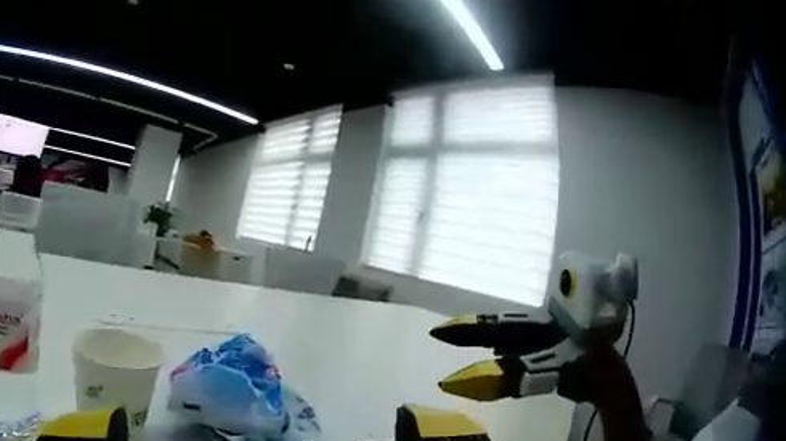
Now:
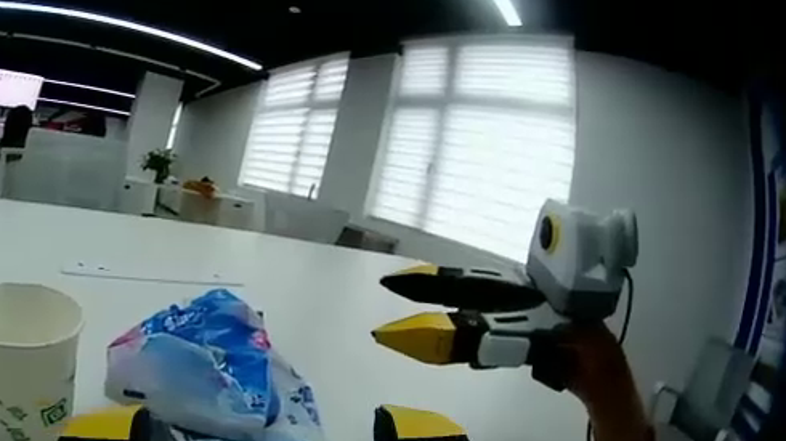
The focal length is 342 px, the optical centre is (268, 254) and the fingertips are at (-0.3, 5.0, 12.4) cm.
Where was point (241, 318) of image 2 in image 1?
[259, 357]
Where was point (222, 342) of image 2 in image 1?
[248, 373]
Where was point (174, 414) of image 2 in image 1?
[219, 419]
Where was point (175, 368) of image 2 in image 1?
[222, 387]
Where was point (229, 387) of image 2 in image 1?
[259, 400]
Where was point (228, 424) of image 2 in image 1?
[258, 425]
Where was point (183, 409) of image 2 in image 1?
[226, 416]
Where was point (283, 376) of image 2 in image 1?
[290, 399]
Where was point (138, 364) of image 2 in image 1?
[194, 385]
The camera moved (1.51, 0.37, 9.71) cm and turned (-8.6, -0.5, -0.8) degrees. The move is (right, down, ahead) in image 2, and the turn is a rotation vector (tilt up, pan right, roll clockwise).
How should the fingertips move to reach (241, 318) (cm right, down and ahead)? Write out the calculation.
In image 1: (259, 357)
Lens distortion: small
Corrected for the turn = (259, 357) rotated by (8.6, 0.5, 0.8) degrees = (261, 303)
Parallax in x = 261 − 241 = 20 px
Pixels from centre = 261 − 268 = -7 px
Depth = (focal length × move right − pixels from centre × move ahead) ÷ parallax = (342 × 1.51 − (-7) × 9.71) ÷ 20 = (516.42 − (-67.97)) ÷ 20 = 584.39 ÷ 20 = 29.2 cm
Right of the camera = (x − centre x) × depth ÷ focal length = (241 − 268) × 29.2 ÷ 342 = -2.3 cm
Down from the camera = (y − centre y) × depth ÷ focal length = (318 − 254) × 29.2 ÷ 342 = 5.5 cm
From the fingertips = (right, down, depth) − fingertips = (-2.3, 5.5, 29.2) − (-0.3, 5.0, 12.4) = (-2.0, 0.5, 16.8) cm
Between the fingers? no
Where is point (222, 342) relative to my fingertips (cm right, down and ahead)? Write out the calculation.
In image 1: (248, 373)
Lens distortion: small
Corrected for the turn = (248, 373) rotated by (8.6, 0.5, 0.8) degrees = (250, 318)
Parallax in x = 250 − 222 = 28 px
Pixels from centre = 250 − 268 = -18 px
Depth = (focal length × move right − pixels from centre × move ahead) ÷ parallax = (342 × 1.51 − (-18) × 9.71) ÷ 28 = (516.42 − (-174.78)) ÷ 28 = 691.2 ÷ 28 = 24.7 cm
Right of the camera ≈ -3.4 cm
Down from the camera ≈ 6.5 cm
From the fingertips = (right, down, depth) − fingertips = (-3.4, 6.5, 24.7) − (-0.3, 5.0, 12.4) = (-3.1, 1.5, 12.3) cm
Between the fingers? no
